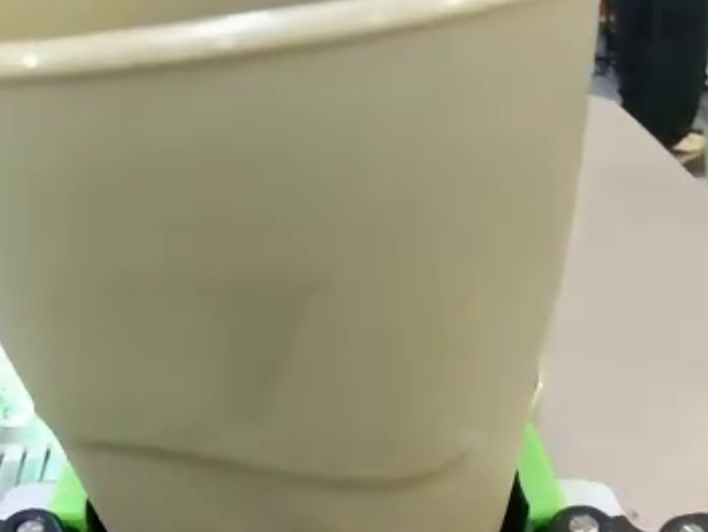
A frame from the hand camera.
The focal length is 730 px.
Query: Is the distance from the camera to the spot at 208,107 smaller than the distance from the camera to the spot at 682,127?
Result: yes
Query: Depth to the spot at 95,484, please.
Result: approx. 88 mm
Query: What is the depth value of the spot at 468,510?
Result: approx. 95 mm
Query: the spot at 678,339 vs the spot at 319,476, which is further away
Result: the spot at 678,339
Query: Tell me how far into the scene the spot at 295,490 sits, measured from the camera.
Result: approx. 80 mm
